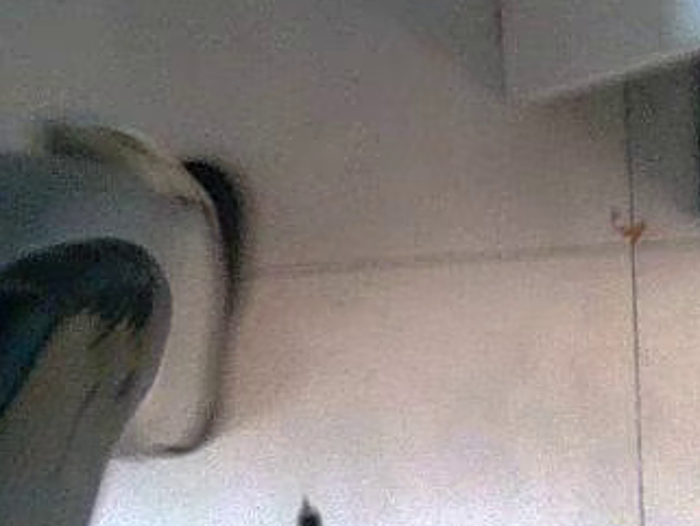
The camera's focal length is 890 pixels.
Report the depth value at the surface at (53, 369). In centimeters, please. Roughly 7.5 centimeters from the viewpoint.
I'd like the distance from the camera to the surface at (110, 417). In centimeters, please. I'd say 9.2 centimeters.
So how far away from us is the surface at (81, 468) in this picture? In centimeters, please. Somewhere near 8.5 centimeters.
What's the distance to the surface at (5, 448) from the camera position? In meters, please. About 0.067 meters from the camera.
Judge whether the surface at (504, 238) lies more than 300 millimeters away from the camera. yes
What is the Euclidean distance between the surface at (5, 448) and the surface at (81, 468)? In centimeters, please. Estimated: 1.9 centimeters.
